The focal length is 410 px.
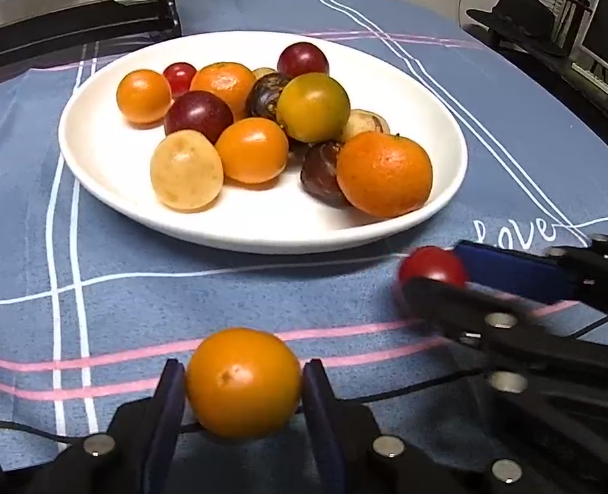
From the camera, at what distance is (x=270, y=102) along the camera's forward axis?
0.224m

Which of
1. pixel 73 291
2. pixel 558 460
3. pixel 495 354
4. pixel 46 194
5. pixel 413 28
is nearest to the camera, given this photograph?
pixel 558 460

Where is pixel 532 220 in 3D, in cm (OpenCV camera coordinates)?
(15.2, -1.9, 23.6)

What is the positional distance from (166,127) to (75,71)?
19.9 cm

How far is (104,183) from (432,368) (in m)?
0.181

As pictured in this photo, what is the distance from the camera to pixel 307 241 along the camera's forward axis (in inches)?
6.21

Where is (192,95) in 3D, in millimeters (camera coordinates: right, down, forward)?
(-59, -84, 207)

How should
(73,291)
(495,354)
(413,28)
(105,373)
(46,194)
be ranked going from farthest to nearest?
(413,28)
(46,194)
(73,291)
(105,373)
(495,354)

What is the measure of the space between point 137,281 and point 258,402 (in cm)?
9.1

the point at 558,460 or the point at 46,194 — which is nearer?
the point at 558,460

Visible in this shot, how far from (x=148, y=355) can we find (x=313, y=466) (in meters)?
0.078

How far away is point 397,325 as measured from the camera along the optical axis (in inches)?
7.10

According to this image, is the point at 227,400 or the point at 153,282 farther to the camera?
the point at 153,282

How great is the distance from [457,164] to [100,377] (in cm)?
21.2

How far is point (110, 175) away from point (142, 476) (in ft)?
0.568

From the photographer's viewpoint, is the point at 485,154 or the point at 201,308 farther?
the point at 485,154

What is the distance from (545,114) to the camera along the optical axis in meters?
0.362

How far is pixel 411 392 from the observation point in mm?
159

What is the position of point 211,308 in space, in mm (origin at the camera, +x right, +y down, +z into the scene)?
(-40, 27, 169)

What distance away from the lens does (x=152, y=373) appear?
14.4 cm

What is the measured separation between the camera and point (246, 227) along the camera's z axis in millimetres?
197

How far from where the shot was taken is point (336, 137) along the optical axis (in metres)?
0.214

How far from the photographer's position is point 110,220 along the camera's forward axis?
0.190 meters
